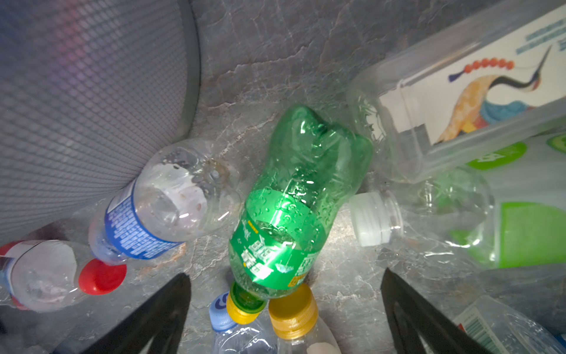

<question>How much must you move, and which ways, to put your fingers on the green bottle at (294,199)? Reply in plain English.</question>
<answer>6 millimetres to the right, 24 millimetres up and 31 millimetres forward.</answer>
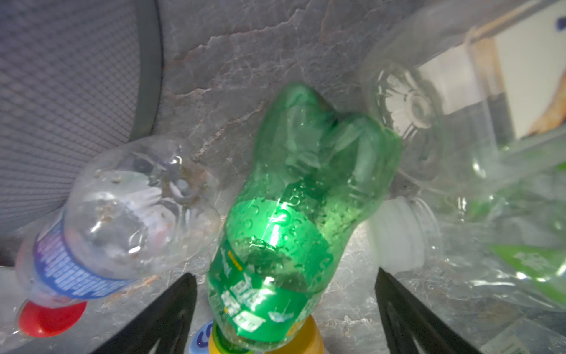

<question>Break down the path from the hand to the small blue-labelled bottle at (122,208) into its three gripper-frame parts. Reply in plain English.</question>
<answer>Looks like 70 millimetres to the left, 35 millimetres up and 9 millimetres forward.</answer>
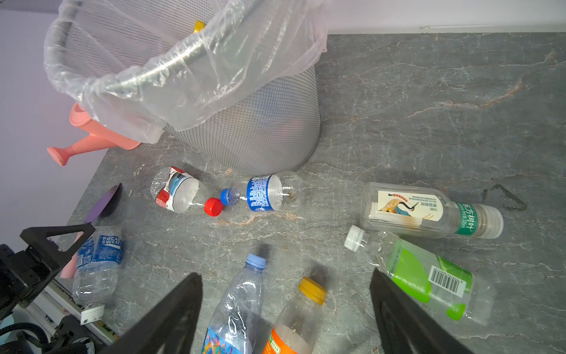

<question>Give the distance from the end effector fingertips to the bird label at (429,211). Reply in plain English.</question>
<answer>Approximately 240 millimetres.</answer>
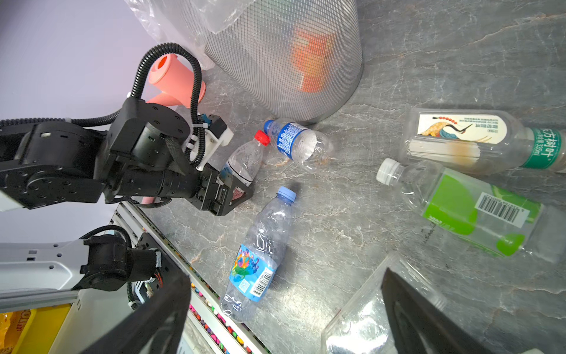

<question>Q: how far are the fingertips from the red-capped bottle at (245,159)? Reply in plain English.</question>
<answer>309 millimetres away.</answer>
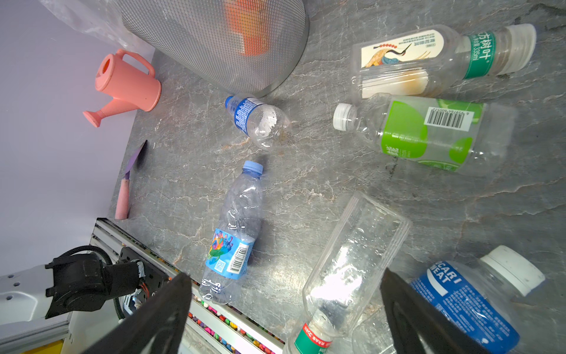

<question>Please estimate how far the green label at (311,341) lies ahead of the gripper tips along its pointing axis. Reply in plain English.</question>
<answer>Around 50 millimetres to go.</answer>
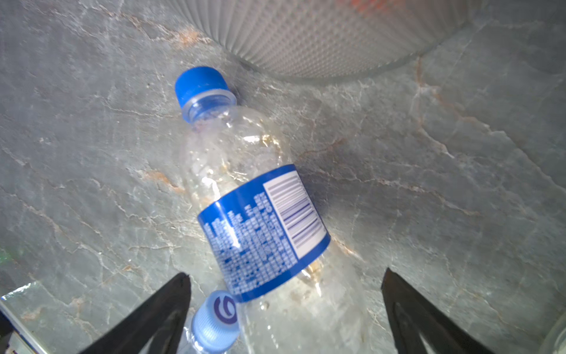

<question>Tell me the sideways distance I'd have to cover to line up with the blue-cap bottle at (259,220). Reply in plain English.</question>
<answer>Just about 10 millimetres to the left.</answer>
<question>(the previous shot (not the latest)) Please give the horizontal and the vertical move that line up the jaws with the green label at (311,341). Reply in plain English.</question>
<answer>28 millimetres to the right and 161 millimetres down should do it.</answer>
